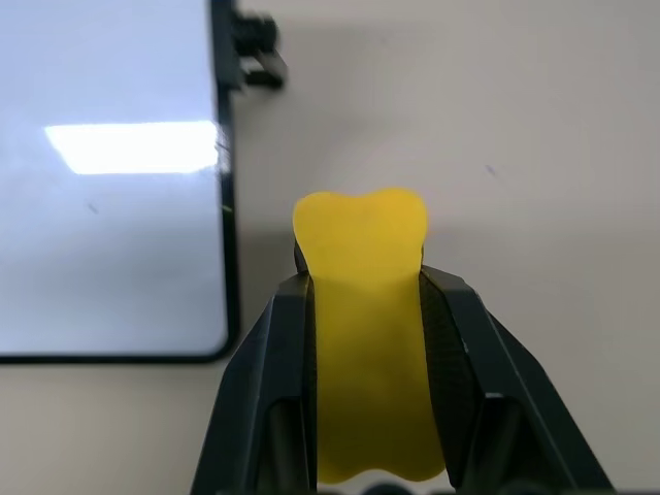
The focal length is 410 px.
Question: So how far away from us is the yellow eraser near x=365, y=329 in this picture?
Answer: 3 inches

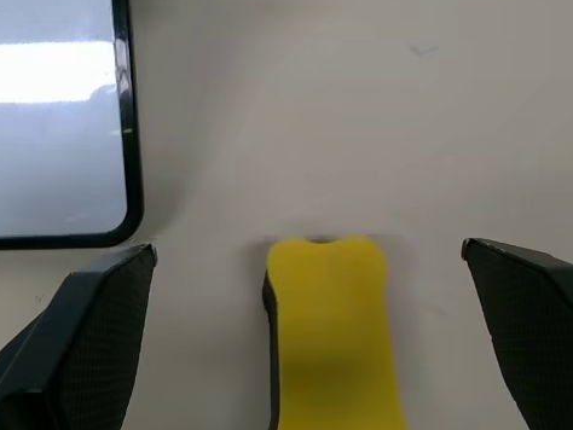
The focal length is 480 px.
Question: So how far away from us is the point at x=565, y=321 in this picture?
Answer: 3 inches

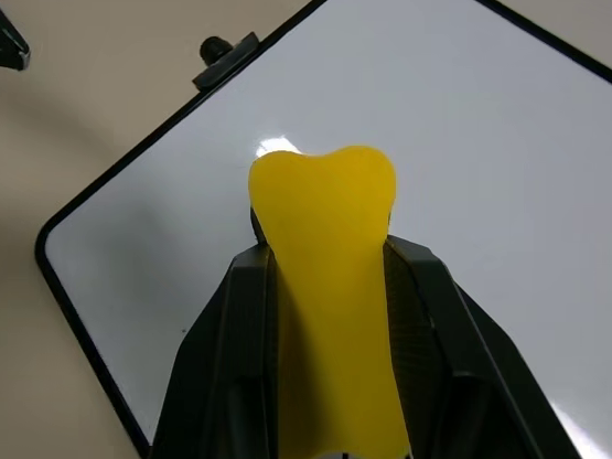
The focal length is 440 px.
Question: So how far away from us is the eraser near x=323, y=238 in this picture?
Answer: 4 inches

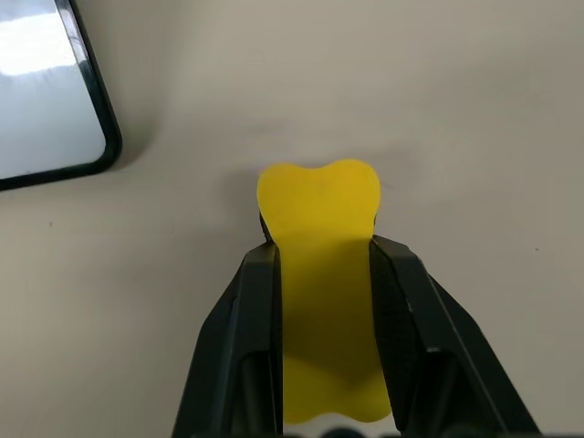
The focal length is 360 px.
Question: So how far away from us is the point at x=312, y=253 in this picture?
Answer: 4 inches

